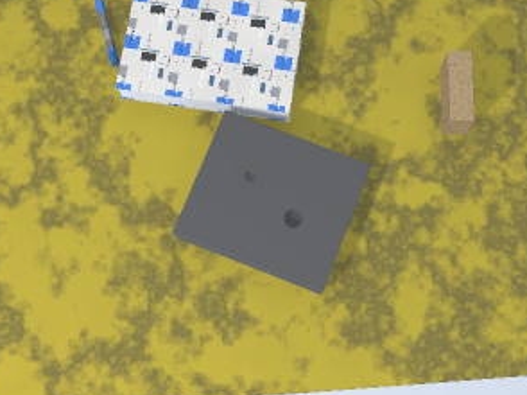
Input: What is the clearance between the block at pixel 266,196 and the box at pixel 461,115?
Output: Around 0.09 m
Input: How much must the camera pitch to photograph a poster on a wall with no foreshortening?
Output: Around 77°
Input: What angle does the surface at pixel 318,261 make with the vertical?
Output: Around 90°
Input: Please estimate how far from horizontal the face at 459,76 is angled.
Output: Around 1°
